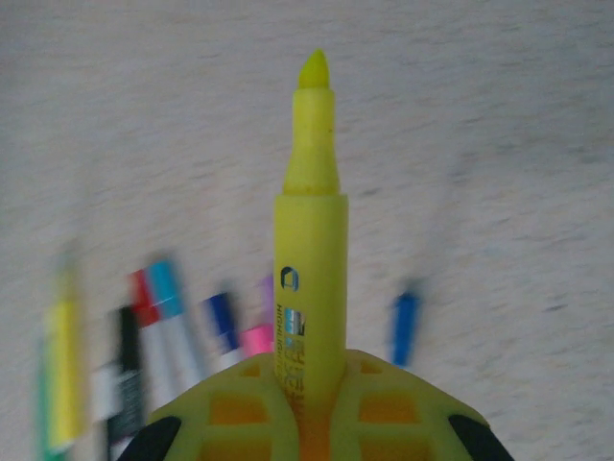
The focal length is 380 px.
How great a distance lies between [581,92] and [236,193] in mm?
183

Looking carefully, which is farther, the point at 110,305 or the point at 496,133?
the point at 110,305

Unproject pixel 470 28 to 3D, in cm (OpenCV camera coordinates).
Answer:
(8.2, -10.4, 18.8)

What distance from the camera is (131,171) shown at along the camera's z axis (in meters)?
0.256

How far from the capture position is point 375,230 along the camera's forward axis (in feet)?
0.655

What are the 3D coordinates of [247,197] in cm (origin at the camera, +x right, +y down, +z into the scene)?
(-3.7, -2.2, 22.6)

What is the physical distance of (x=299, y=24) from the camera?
0.719 feet

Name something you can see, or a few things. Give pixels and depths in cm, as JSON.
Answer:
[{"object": "yellow highlighter", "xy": [309, 279], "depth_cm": 7.2}]

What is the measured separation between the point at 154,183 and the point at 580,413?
264 mm

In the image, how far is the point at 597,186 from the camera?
168 millimetres

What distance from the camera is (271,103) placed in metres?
0.223

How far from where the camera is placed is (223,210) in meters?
0.231

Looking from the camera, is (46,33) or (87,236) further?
(46,33)

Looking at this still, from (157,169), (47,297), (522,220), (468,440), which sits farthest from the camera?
(47,297)

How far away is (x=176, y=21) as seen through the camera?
0.819 ft

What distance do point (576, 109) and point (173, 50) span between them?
237 millimetres

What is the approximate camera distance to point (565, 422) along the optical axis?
0.168 m

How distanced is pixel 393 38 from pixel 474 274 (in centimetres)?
13.1
